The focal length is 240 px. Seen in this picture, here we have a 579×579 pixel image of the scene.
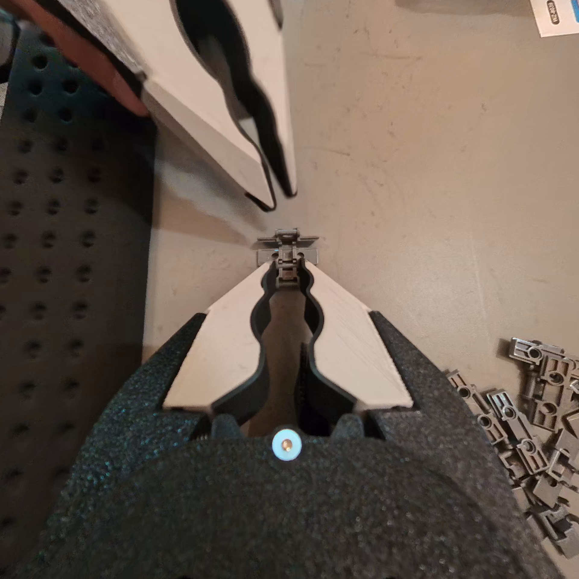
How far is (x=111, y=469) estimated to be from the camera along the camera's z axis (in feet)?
0.168

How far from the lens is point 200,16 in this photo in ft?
0.323

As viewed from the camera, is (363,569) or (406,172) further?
(406,172)

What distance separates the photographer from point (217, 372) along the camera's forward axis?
0.072 metres

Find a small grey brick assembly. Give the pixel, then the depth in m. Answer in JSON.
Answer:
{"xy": [287, 250], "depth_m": 0.155}

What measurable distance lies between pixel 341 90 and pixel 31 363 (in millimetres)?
264

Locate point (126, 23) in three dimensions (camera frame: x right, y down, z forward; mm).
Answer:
(-50, -81, 74)

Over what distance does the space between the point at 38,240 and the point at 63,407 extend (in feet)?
0.326

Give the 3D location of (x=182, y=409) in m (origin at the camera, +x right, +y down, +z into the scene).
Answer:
(-0.028, 0.031, 0.063)

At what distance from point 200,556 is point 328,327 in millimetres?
63

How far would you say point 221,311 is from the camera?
0.095 meters

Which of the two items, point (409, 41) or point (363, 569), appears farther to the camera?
point (409, 41)

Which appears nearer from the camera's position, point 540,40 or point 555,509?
point 555,509

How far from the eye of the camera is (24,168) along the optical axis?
0.156 metres

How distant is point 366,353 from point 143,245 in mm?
155

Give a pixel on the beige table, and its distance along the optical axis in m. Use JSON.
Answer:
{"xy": [407, 187], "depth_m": 0.163}

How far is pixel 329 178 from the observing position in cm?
16.7

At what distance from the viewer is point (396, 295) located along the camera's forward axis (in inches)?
5.96

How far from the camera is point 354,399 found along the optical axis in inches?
2.53
